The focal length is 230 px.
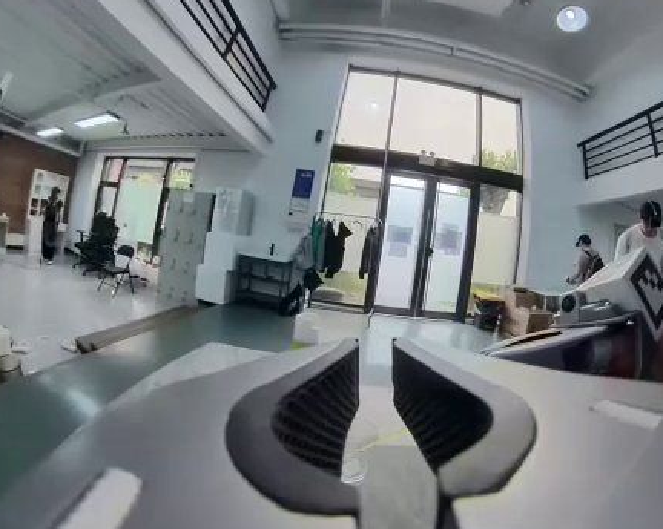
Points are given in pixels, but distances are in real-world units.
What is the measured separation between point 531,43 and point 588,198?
3.388 metres

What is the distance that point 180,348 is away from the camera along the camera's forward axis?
6.467 feet

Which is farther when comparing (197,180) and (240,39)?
(197,180)

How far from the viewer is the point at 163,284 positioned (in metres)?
3.455

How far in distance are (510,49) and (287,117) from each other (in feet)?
14.524

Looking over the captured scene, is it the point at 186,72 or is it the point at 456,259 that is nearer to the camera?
the point at 186,72

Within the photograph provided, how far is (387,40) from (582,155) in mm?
4311

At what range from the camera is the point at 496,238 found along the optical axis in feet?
10.911

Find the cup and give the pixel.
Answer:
[355, 463]

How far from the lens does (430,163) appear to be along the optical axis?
333.5 cm

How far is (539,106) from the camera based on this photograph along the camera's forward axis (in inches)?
102.01

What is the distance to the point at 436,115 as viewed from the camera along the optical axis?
3274 mm

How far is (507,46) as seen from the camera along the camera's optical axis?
2.332 m

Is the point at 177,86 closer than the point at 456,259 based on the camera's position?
Yes

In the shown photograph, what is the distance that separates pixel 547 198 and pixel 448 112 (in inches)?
93.29

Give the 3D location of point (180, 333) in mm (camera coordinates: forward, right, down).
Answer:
(2268, -1566, 744)

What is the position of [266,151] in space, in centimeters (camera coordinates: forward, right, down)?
(348.5, -111.5, -180.3)

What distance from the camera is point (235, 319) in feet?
9.479
